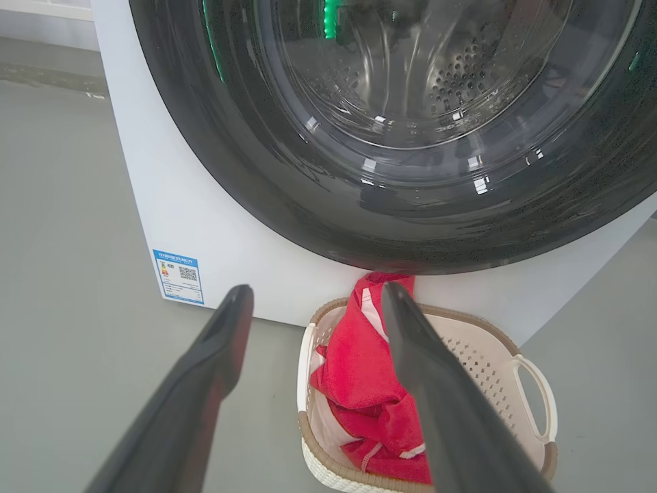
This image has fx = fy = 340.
Need depth of the surface at (602, 223) from the camera. Reply in plain English.
The depth is 31.1cm.
How far away from the viewer does the surface at (15, 20) sit? Reply in plain English.
98.4cm, roughly.
Range to the surface at (437, 231)? Reply in plain English.
It's about 34.9cm away.
